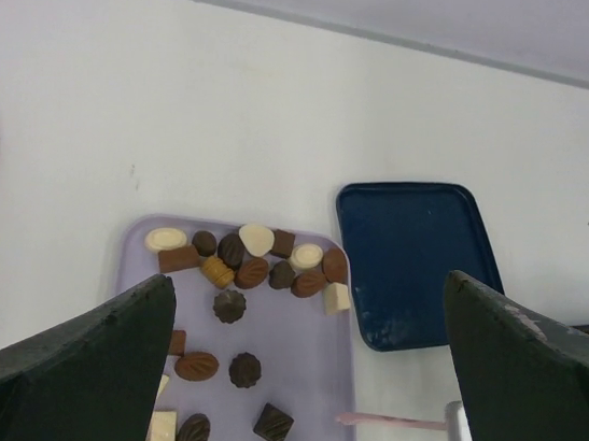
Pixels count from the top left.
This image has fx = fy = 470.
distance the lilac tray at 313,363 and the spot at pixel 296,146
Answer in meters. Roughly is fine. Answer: 0.24 meters
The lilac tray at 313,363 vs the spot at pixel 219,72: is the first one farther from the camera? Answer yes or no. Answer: no
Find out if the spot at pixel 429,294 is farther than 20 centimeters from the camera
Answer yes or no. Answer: yes
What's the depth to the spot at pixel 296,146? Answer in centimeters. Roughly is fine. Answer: 53 centimeters
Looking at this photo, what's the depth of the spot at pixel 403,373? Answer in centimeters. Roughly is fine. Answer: 46 centimeters
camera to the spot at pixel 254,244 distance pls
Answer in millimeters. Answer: 446 millimeters
